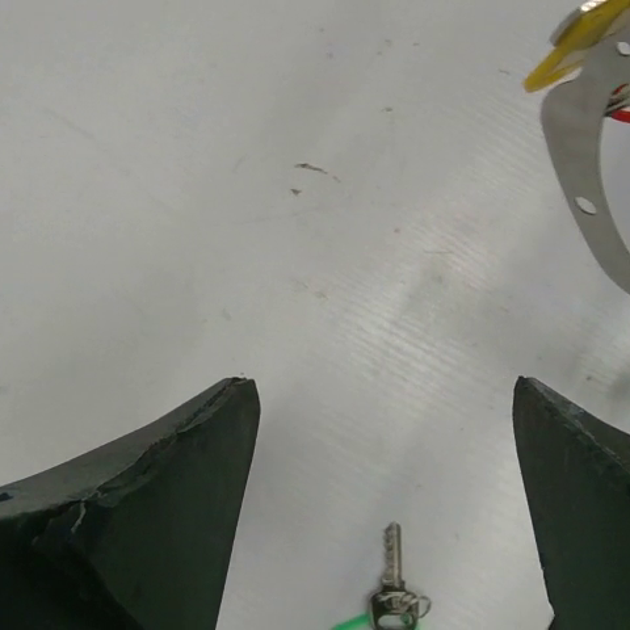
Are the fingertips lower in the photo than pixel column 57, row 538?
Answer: No.
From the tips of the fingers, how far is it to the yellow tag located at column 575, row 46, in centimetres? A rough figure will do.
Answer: It's 10 centimetres.
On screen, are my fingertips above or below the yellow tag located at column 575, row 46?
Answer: In the photo, the fingertips are below the yellow tag located at column 575, row 46.
